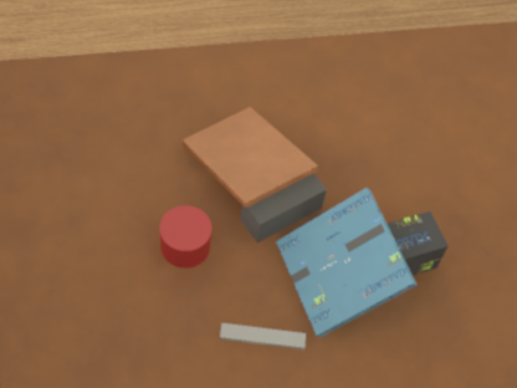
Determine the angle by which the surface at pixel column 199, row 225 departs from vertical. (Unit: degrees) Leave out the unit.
90
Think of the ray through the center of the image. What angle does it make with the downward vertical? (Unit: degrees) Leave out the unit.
32
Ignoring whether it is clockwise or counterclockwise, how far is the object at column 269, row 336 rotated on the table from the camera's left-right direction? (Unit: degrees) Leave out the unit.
5
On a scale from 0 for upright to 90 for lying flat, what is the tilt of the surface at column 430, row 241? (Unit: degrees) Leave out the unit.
90
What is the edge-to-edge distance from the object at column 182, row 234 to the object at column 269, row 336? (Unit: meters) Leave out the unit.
0.079
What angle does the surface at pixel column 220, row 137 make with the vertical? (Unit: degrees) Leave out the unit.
71
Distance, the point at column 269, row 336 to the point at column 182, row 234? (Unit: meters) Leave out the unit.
0.148
